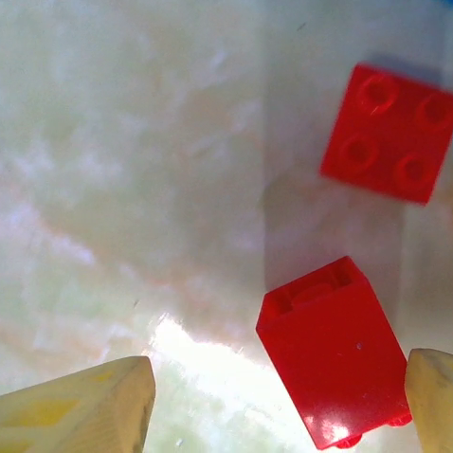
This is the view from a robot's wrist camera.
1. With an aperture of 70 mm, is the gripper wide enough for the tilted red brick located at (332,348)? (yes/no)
yes
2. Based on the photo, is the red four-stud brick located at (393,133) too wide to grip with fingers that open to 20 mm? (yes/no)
yes
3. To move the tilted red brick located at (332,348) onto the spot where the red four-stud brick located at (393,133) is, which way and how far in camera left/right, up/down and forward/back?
17 mm right, 57 mm up, 3 mm forward
